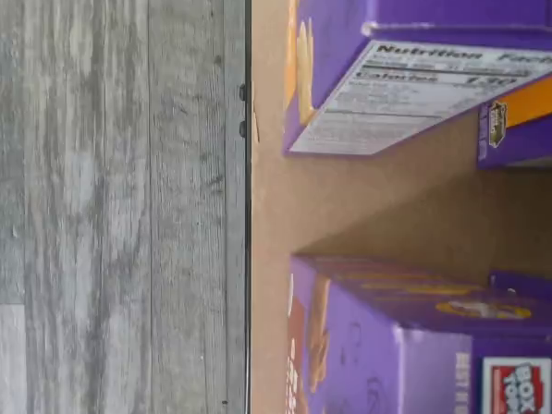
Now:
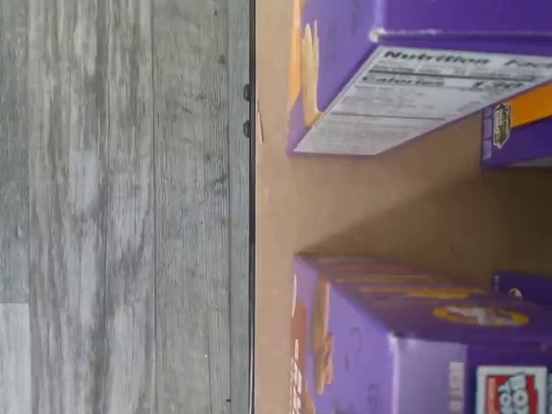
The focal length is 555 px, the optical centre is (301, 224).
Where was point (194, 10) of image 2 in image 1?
[190, 11]
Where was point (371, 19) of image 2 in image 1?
[363, 14]
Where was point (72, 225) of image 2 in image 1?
[68, 226]
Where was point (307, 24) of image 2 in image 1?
[302, 22]
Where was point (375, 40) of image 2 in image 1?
[368, 33]
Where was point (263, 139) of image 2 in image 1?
[259, 139]
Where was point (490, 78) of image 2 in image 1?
[484, 73]
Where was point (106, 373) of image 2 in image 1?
[102, 375]
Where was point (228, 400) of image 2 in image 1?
[225, 401]
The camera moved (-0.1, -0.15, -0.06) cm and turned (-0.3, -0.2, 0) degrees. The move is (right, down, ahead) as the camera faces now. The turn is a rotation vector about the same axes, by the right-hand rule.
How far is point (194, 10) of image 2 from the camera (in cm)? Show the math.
In image 1: (190, 11)
Lens distortion: small
With the camera's turn undone = (190, 11) rotated by (0.3, 0.2, 0) degrees = (192, 8)
Disparity in x = 192 - 194 = -2 px, too small to triangulate
Depth by eye: about 35.3 cm
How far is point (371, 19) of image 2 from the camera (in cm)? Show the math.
In image 1: (363, 14)
Lens distortion: small
With the camera's turn undone = (363, 14) rotated by (0.3, 0.2, 0) degrees = (365, 11)
Disparity in y = 11 - 19 = -8 px, too small to triangulate
Depth by eye: about 9.9 cm
